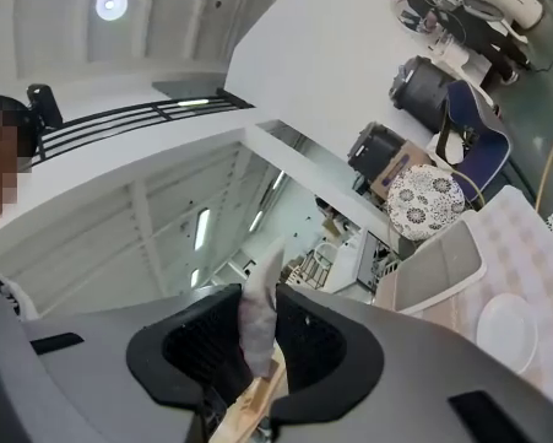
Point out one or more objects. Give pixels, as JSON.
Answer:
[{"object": "plate", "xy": [507, 331]}]

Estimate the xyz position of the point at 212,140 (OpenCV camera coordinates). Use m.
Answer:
(-0.676, -0.861, 1.776)

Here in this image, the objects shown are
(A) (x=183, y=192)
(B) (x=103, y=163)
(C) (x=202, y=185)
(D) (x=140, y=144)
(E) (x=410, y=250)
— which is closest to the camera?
(B) (x=103, y=163)

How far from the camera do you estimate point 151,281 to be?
3029 millimetres

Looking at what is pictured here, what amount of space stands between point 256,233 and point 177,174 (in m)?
4.19

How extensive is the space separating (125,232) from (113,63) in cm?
389.0

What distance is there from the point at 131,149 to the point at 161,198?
3.140ft

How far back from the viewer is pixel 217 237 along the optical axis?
4.65 meters

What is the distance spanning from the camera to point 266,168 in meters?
4.59

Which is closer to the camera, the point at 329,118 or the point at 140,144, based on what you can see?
the point at 140,144

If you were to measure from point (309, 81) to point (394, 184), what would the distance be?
2.21 metres

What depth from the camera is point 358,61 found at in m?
1.80

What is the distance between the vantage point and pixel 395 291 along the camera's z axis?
59.7cm

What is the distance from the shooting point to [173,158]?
4.794 feet

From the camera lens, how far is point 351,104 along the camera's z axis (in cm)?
216.1

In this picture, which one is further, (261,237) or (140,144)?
(261,237)

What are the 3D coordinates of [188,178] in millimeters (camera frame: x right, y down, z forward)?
(-1183, -561, 2258)

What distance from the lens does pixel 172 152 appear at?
1.40m
